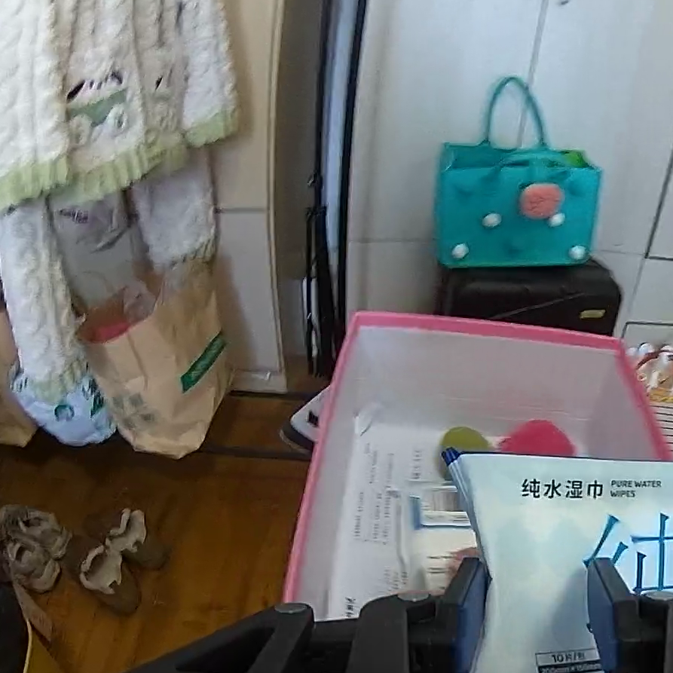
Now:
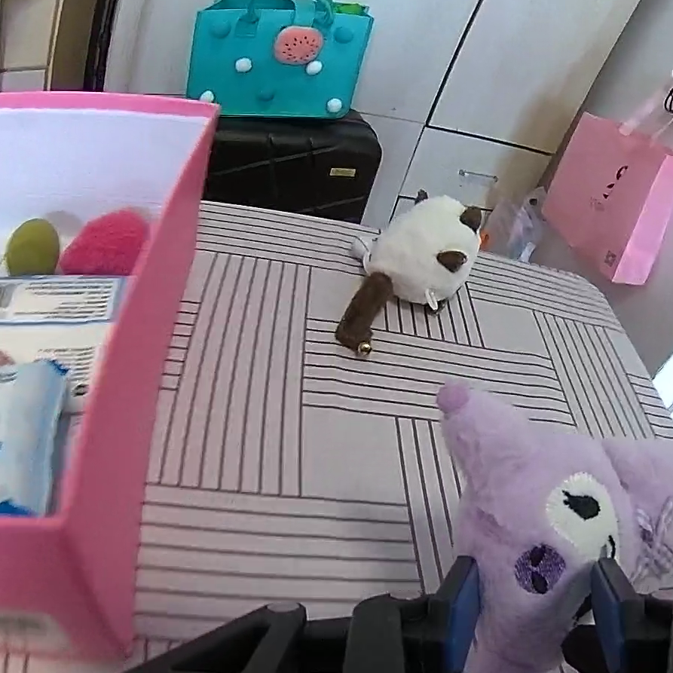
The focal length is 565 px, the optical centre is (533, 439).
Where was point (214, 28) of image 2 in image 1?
[461, 187]
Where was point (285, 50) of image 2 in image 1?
[530, 207]
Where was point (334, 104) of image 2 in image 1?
[576, 251]
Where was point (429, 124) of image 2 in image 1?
[649, 255]
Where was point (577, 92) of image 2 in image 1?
out of view
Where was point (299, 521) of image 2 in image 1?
out of view
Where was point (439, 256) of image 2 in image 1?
out of view
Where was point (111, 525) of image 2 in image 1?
out of view
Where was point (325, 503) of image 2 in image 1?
out of view
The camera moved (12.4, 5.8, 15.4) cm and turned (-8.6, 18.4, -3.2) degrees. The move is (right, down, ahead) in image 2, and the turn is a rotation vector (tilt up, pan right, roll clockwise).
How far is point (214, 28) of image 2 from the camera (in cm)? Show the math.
In image 1: (461, 187)
Lens distortion: too large to triangulate
Depth by eye ≈ 57.2 cm
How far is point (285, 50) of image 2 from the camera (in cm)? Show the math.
In image 1: (530, 207)
Lens distortion: too large to triangulate
Depth by eye ≈ 65.6 cm
